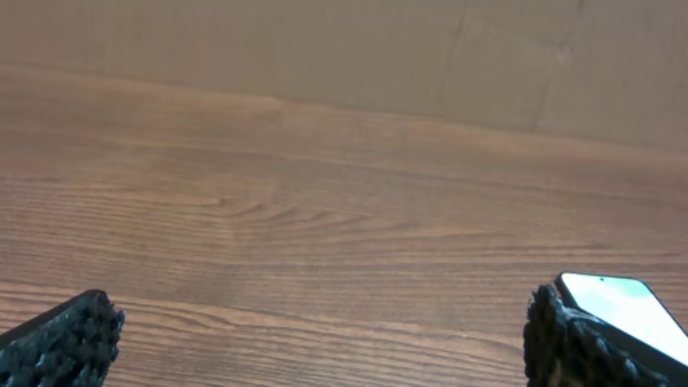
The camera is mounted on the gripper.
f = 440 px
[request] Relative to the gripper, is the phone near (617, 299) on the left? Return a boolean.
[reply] false
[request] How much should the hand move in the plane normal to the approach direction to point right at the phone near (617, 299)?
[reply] right 23.0 cm, down 17.5 cm
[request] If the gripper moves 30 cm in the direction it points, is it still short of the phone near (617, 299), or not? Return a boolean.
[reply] false
